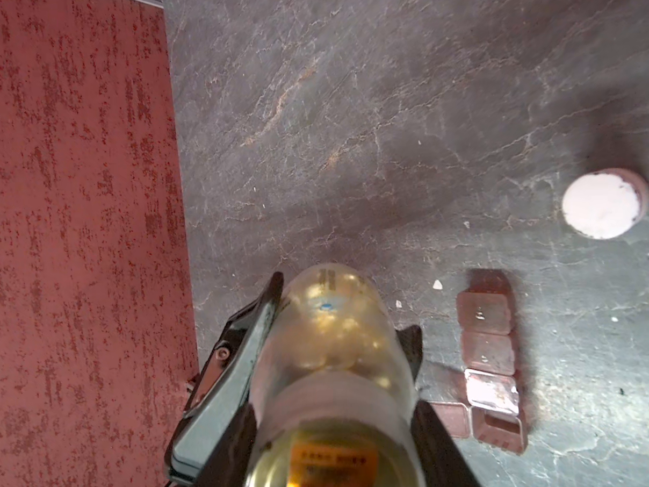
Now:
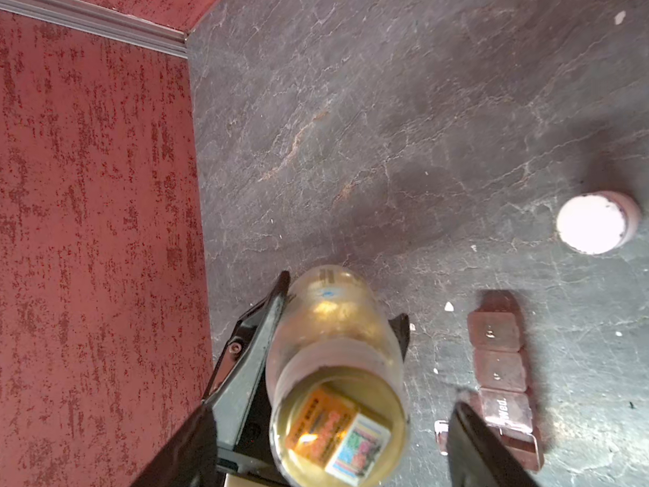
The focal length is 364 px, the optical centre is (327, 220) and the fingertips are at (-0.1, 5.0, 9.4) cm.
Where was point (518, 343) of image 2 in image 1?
[508, 325]
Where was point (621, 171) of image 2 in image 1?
[631, 146]
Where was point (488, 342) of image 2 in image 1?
[477, 324]
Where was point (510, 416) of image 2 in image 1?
[496, 398]
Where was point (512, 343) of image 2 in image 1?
[502, 325]
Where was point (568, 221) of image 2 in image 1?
[576, 202]
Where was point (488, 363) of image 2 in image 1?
[476, 344]
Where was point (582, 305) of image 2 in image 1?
[578, 288]
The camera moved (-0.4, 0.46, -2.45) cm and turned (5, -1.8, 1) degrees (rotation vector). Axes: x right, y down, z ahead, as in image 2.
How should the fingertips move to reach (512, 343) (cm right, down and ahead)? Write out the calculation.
Match in image 1: (502, 325)
Lens distortion: small, but non-square pixels can throw off triangulation
Estimated depth ≈ 28.2 cm
Right of the camera ≈ 14.4 cm
Down from the camera ≈ 8.9 cm
Offset = (right, down, depth) - fingertips = (14.4, 8.9, 28.2) - (-0.1, 5.0, 9.4) = (14.5, 3.9, 18.8) cm
Between the fingers? no
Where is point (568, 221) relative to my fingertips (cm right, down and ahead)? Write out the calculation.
Match in image 1: (576, 202)
Lens distortion: small
With the camera's turn undone = (576, 202) rotated by (-5, 1.8, -1) degrees = (593, 229)
Parallax in x = 593 - 568 = 25 px
Pixels from centre = 593 - 327 = 266 px
Depth = (focal length * move right - pixels from centre * move ahead) / parallax = (364 * (-0.4) - 266 * (-2.45)) / 25 = (-145.6 - (-651.7)) / 25 = 506.1 / 25 = 20.2 cm
Right of the camera = (x - centre x) * depth / focal length = (568 - 327) * 20.2 / 364 = 13.4 cm
Down from the camera = (y - centre y) * depth / focal length = (221 - 220) * 20.2 / 364 = 0.1 cm
Offset = (right, down, depth) - fingertips = (13.4, 0.1, 20.2) - (-0.1, 5.0, 9.4) = (13.5, -4.9, 10.8) cm
Between the fingers? no
